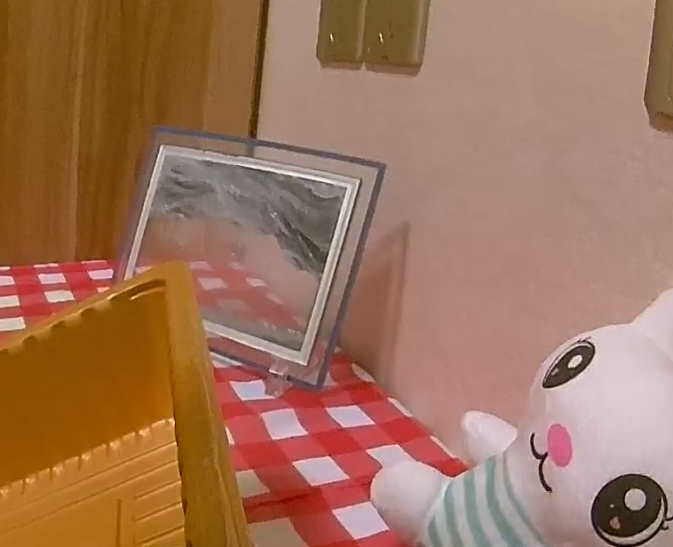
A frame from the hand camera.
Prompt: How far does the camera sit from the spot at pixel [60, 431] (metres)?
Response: ~0.259 m

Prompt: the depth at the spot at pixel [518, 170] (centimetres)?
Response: ~40.1 cm

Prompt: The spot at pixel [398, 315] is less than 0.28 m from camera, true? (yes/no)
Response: no

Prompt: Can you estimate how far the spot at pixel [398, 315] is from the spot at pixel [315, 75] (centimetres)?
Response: ~25.9 cm

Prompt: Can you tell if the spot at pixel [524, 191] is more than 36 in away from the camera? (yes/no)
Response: no

